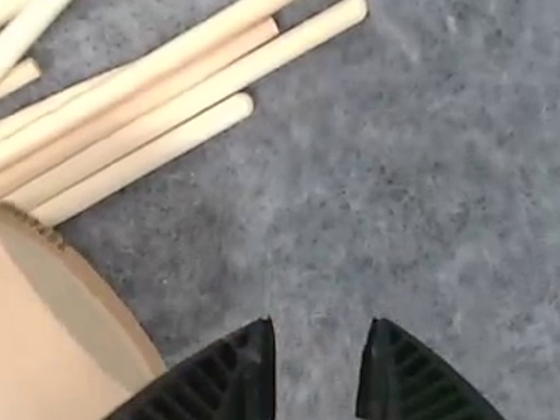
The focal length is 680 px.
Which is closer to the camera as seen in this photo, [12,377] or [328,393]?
[12,377]

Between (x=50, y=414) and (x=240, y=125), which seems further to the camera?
(x=240, y=125)

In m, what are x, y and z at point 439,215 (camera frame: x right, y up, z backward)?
(0.035, -0.001, -0.150)

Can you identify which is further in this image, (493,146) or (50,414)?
(493,146)

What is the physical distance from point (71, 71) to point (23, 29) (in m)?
0.01

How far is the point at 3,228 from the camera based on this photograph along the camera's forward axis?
0.395 feet

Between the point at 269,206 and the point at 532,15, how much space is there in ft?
0.23

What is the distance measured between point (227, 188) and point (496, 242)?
0.200 ft

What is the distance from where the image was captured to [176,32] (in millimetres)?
150

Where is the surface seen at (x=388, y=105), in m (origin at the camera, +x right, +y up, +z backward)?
(0.024, 0.023, -0.149)

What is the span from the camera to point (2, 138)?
15.3 centimetres

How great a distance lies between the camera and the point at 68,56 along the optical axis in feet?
0.50

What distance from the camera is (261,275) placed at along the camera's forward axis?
154 millimetres

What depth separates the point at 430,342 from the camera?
0.15m

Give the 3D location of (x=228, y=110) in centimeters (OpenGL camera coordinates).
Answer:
(-1.1, 2.2, -15.0)

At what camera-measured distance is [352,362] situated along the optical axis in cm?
15.5

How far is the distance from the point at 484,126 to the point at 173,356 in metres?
0.09

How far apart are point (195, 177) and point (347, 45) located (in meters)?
0.04

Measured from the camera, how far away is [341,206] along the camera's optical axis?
0.15 metres

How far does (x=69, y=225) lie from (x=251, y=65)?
55 mm

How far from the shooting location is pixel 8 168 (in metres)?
0.15
